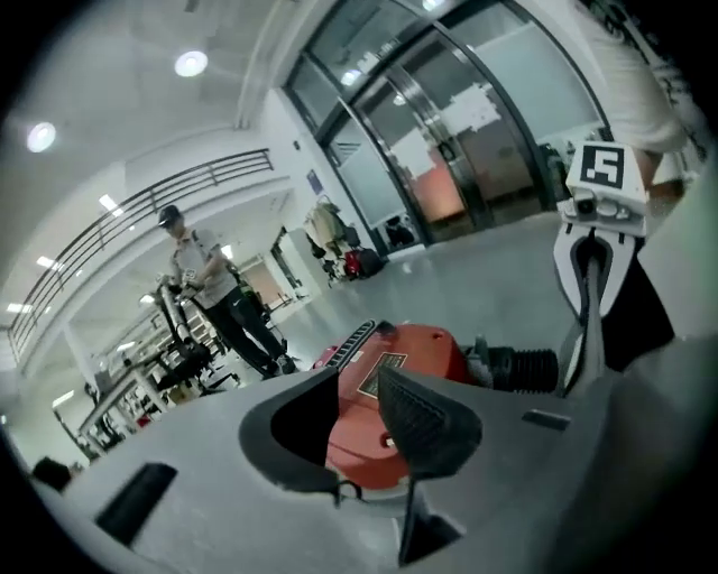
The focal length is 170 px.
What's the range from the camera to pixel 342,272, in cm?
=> about 319 centimeters
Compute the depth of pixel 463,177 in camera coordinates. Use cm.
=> about 163 centimeters
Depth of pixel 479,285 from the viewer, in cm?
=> about 96 centimeters
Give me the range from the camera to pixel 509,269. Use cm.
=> about 89 centimeters
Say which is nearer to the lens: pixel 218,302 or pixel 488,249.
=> pixel 218,302
